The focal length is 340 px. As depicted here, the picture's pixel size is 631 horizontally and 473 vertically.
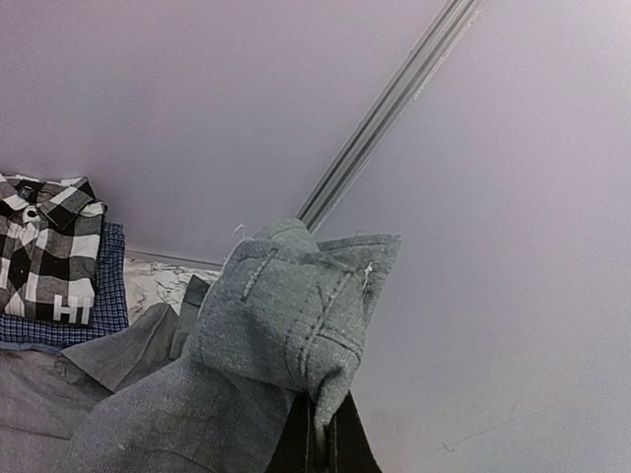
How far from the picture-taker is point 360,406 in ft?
1.500

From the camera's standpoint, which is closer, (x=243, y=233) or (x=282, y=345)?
(x=282, y=345)

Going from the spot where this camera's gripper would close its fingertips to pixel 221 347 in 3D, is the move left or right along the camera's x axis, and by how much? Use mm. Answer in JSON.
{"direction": "left", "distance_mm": 29}

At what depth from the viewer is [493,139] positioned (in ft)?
1.223

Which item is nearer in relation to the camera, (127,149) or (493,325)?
(493,325)

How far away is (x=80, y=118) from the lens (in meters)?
0.369

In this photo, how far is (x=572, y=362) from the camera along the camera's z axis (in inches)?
9.93

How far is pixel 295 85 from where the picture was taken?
0.459m

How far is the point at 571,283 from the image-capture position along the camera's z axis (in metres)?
0.272

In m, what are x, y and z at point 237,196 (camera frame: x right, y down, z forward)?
(-0.118, -0.062, 0.559)

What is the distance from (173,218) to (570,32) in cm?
65.2

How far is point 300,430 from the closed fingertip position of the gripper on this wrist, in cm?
2.3

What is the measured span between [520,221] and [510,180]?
0.051 meters

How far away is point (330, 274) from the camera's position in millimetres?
94

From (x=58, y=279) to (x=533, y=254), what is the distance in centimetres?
52.5

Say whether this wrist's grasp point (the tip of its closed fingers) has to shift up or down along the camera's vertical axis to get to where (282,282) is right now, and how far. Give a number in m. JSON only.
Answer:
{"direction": "up", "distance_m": 0.038}

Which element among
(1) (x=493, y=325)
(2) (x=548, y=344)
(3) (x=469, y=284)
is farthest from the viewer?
(3) (x=469, y=284)

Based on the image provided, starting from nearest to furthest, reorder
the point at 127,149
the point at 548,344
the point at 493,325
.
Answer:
the point at 548,344
the point at 493,325
the point at 127,149

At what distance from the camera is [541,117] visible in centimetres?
32.0

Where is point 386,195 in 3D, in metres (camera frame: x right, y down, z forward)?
(0.121, -0.058, 0.506)

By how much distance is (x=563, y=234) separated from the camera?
0.945 feet

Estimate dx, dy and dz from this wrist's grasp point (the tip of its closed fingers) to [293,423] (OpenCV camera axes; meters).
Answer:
(-0.005, -0.006, -0.020)

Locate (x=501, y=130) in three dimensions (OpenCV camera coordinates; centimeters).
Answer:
(24.2, -12.9, 36.5)

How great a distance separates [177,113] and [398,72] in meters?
0.342

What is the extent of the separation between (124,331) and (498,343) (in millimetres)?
431

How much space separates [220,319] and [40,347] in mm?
364

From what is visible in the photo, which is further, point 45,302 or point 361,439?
point 45,302
